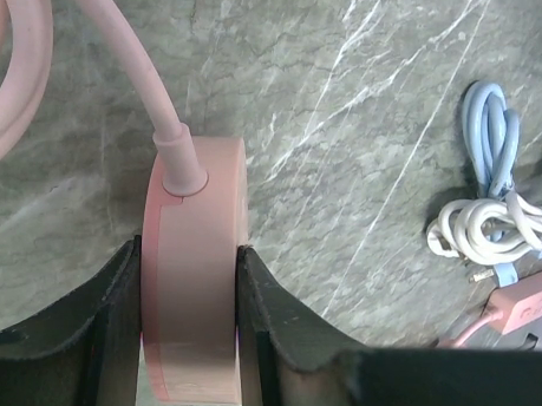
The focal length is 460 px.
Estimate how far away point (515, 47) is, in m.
0.332
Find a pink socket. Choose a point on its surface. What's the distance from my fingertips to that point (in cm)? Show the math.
Where the fingertips would meet: at (194, 255), depth ~ 14.9 cm
Pink socket: at (193, 237), depth ~ 13.4 cm
Ahead = object depth - fingertip depth = 13.4 - 14.9 = -1.5 cm
Right of the fingertips ~ 0.0 cm
Down from the fingertips ~ -0.7 cm
Distance = sqrt(ahead**2 + right**2 + down**2) = sqrt((-1.5)**2 + 0.0**2 + (-0.7)**2) = 1.7 cm
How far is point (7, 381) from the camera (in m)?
0.048
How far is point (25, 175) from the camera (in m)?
0.177
